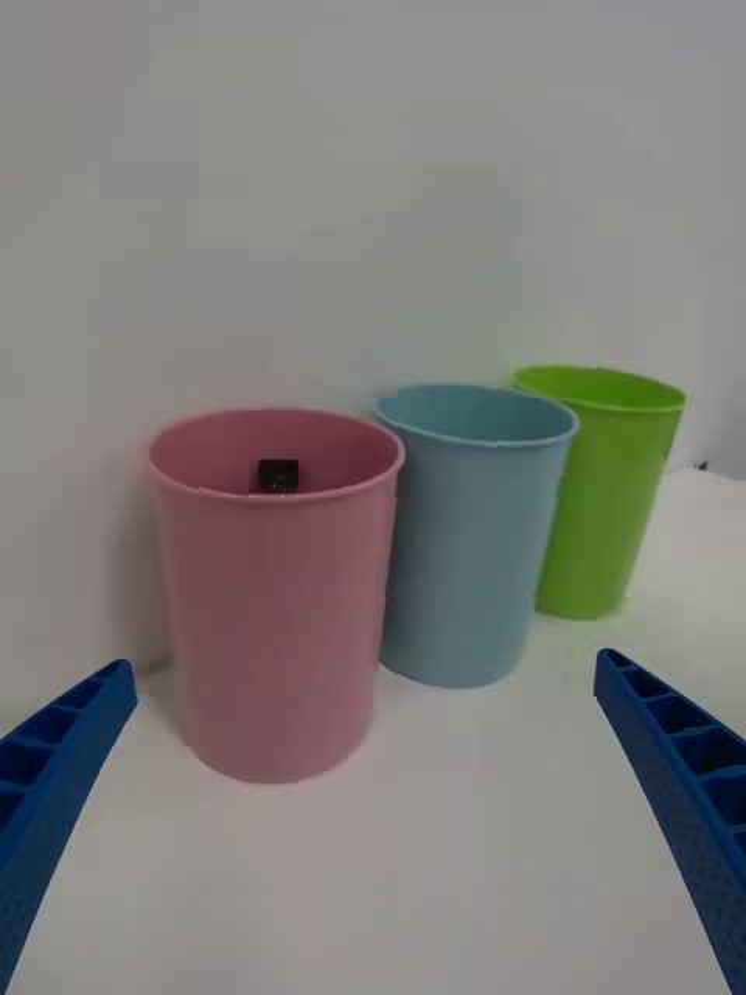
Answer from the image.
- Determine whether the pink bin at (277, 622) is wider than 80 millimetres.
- yes
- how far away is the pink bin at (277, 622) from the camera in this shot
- Close to 14.2 inches.
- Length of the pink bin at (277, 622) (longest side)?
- 10.5 inches, roughly.
